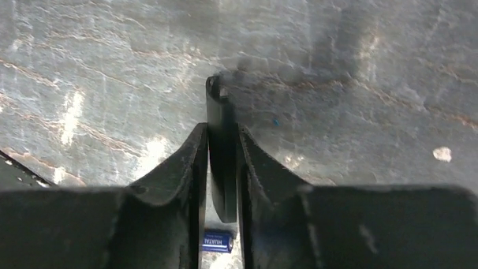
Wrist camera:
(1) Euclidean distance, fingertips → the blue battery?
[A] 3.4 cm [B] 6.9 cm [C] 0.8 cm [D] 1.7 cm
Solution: B
